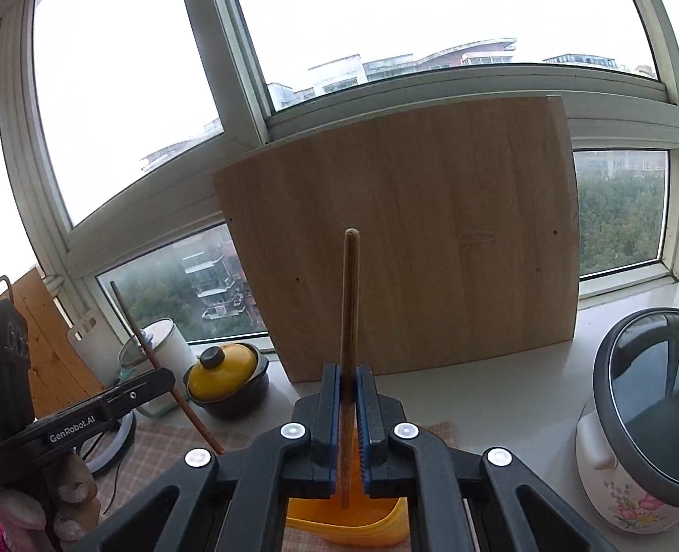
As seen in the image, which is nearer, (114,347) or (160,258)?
(160,258)

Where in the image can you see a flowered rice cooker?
(657,427)

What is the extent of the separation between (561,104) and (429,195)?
26.4 cm

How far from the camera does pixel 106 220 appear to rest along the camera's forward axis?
0.553 meters

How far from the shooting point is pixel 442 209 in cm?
40.4

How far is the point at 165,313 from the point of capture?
2.427 ft

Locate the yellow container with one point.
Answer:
(345,521)

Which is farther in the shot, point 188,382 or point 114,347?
point 114,347

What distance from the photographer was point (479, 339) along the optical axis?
0.465 m

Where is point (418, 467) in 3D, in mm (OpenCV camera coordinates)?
(19, 46, 61)

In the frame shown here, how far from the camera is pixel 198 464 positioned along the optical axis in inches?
2.35

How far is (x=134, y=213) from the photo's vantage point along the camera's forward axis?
0.530m

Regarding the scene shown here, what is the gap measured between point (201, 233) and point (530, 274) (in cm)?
63.3

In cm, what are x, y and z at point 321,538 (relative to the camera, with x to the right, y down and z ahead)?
(-2.4, 32.9, 27.7)

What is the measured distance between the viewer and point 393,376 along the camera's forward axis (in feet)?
1.680

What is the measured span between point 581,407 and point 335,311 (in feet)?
1.401

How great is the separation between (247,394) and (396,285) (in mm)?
319

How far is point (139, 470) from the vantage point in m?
0.419

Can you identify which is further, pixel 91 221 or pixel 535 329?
pixel 91 221
